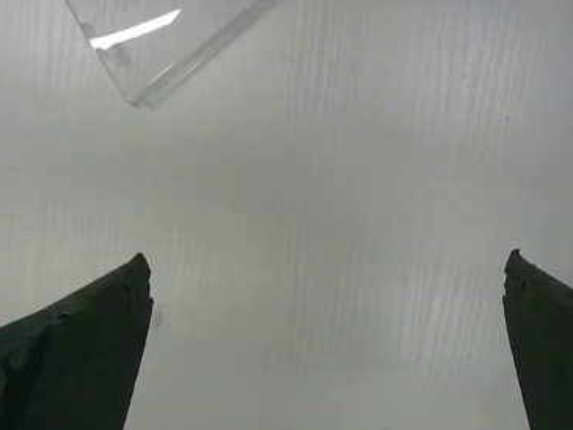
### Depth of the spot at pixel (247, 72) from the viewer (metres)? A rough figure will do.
~0.33 metres.

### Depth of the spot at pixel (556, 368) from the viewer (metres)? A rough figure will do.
~0.11 metres.

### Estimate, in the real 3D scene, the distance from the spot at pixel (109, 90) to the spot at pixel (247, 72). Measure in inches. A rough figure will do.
~3 inches.

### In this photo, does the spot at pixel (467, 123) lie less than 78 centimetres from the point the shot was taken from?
Yes.

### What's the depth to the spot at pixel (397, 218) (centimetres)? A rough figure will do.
~33 centimetres.

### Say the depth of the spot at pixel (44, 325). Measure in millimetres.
~106 millimetres.

